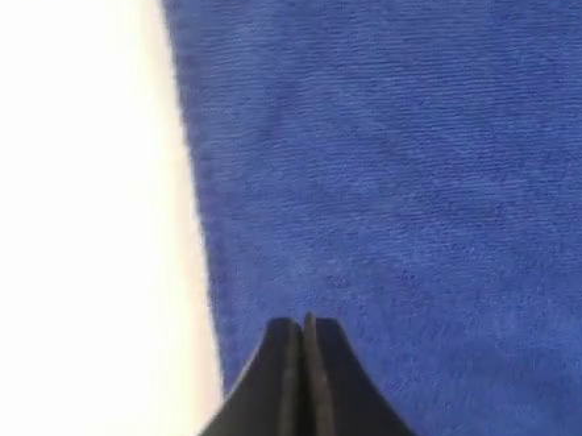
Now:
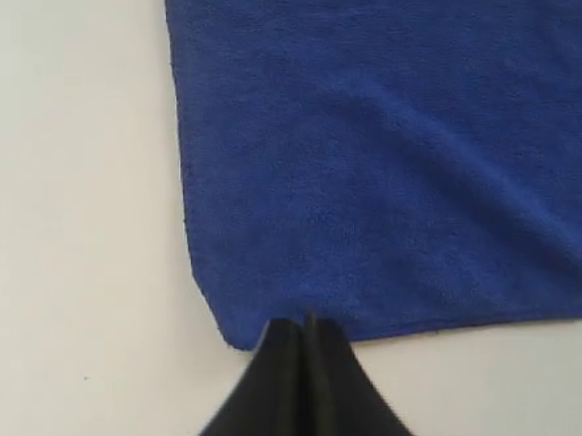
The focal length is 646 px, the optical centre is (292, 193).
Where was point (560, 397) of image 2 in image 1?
out of view
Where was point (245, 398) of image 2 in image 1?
on the gripper
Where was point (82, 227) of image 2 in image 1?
out of view
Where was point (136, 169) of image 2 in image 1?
out of view
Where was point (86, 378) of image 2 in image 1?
out of view
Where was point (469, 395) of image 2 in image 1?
out of view
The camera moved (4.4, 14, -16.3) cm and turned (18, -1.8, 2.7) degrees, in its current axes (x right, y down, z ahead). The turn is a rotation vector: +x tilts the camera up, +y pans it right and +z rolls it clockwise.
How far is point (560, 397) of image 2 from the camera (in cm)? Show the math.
Same point in image 1: out of view, so can't triangulate
Depth ≈ 30.3 cm
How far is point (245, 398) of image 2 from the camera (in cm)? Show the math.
Same point in image 1: it moves with the camera, so can't triangulate
Depth ≈ 8.8 cm
